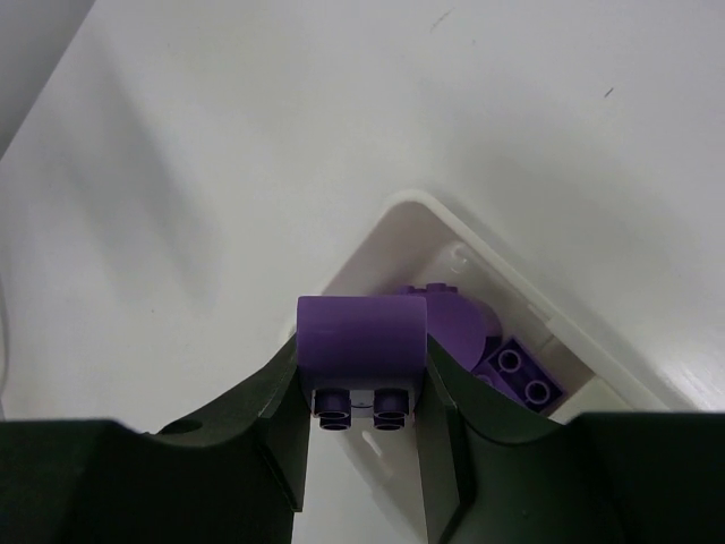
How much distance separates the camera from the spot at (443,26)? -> approximately 247 millimetres
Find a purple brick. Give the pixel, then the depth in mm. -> (360,333), 110 millimetres
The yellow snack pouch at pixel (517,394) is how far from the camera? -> This photo doesn't show any yellow snack pouch.
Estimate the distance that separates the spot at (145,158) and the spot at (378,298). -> approximately 333 millimetres
